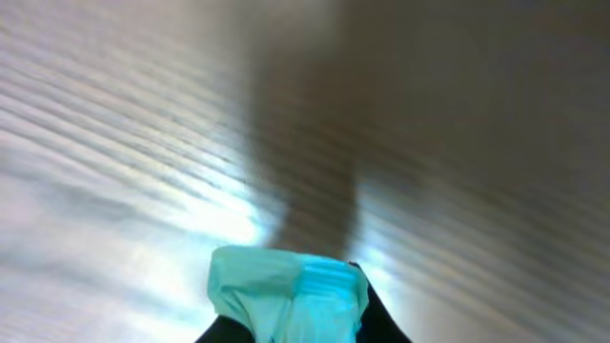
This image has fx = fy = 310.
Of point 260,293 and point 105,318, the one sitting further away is point 105,318.
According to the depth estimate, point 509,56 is 0.115m from the camera.
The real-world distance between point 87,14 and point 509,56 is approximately 0.164m.
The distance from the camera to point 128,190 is 0.136m.
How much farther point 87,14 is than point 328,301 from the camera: 0.052m.
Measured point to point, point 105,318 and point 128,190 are 0.071m apart.
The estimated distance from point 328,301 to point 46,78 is 0.144m.
